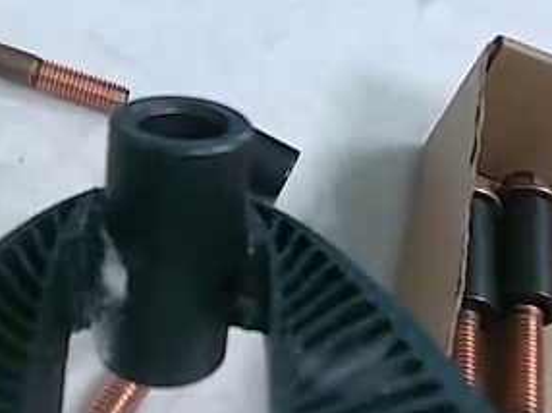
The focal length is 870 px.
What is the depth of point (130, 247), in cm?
12.8
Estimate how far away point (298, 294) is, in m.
0.111
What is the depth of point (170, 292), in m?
0.128
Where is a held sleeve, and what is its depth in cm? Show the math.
Pixel: (182, 188)
Endpoints: (112, 238), (247, 247)
Size in pixels = √((247 − 112)² + (247 − 238)²) = 135 px
Actual size ≈ 2.0 cm
Depth = focal length × actual size / size in pixels = 870 × 2.0 / 135 = 12.9 cm
